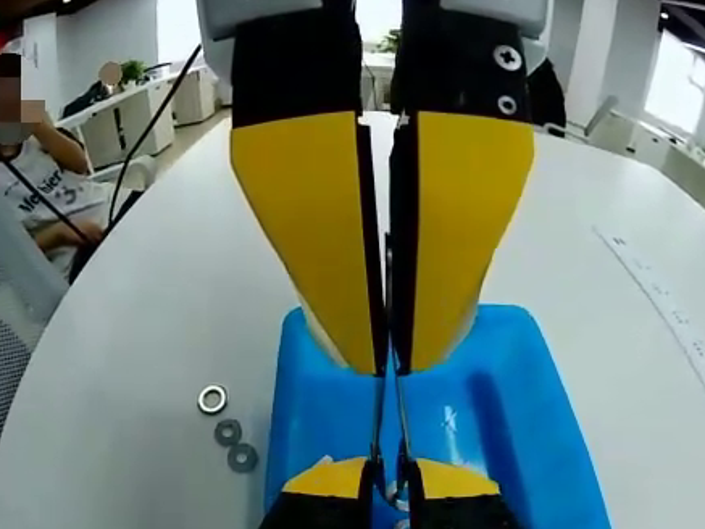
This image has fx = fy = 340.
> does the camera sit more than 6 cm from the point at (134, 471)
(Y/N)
Y
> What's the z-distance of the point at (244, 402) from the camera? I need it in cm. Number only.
17
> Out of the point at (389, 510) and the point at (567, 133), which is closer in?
point at (389, 510)
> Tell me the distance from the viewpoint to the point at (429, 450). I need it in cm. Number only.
15
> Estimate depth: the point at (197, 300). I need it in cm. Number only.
24
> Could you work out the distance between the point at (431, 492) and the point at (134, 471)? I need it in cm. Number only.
16
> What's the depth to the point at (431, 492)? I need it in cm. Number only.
7
